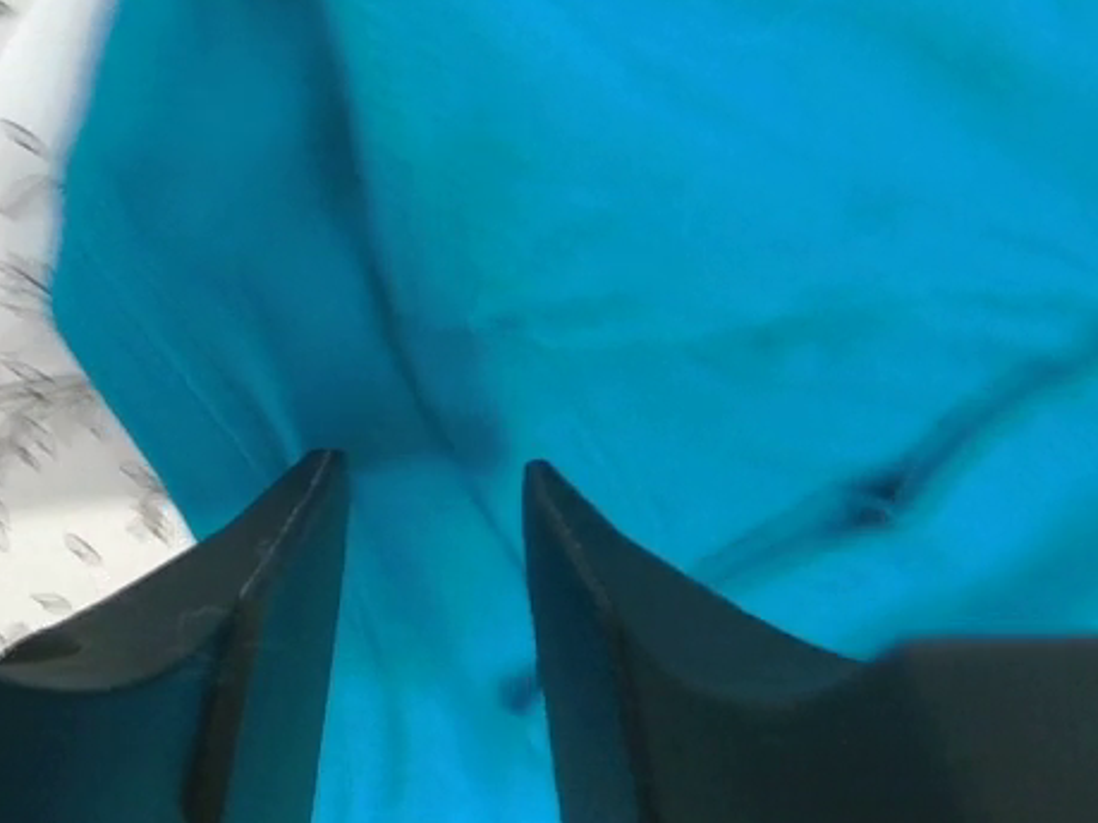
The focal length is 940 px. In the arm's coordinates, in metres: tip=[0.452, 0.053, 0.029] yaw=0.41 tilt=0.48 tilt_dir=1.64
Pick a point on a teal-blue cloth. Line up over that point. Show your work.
Teal-blue cloth: pixel (489, 159)
Going straight down, the gripper lands at: (417, 443)
Error right in the image: about 0.009 m
Error up in the image: about 0.048 m
Image right, in the arm's axes = (cos(yaw), sin(yaw)) = (cos(0.41), sin(0.41)) = (0.917, 0.399)
Image up, in the arm's axes = (-sin(yaw), cos(yaw)) = (-0.399, 0.917)
Move = error right * image right + error up * image up = 0.009 * (0.917, 0.399) + 0.048 * (-0.399, 0.917) = (-0.011, 0.048) m
Target = tip + move = (0.452, 0.053) + (-0.011, 0.048) = (0.441, 0.101) m
Distance to move = sqrt((-0.011)^2 + 0.048^2) = 0.049 m
Lined up already (within 0.02 m)? 0.049 >= 0.02, so no
